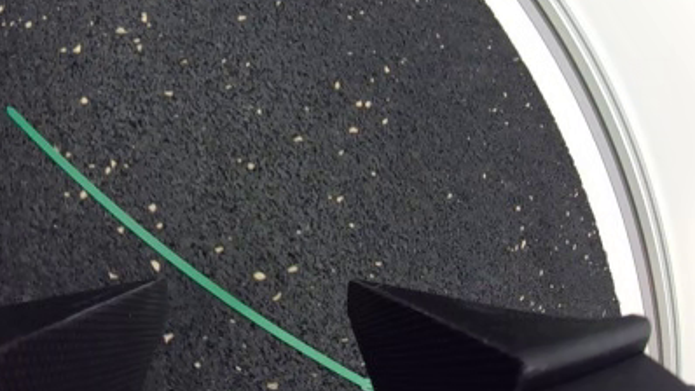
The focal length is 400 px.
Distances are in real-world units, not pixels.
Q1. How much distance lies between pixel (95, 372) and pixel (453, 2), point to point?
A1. Somewhere around 14.5 inches.

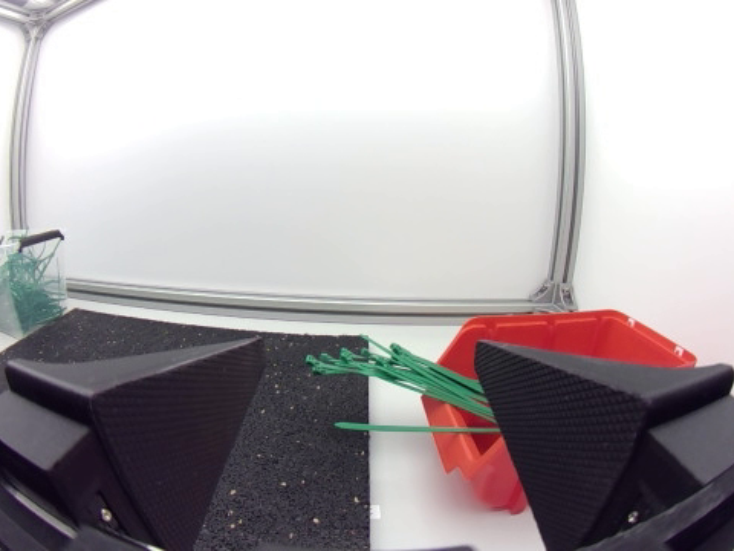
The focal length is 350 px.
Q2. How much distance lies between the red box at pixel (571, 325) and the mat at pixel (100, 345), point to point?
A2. Somewhere around 25.1 inches.

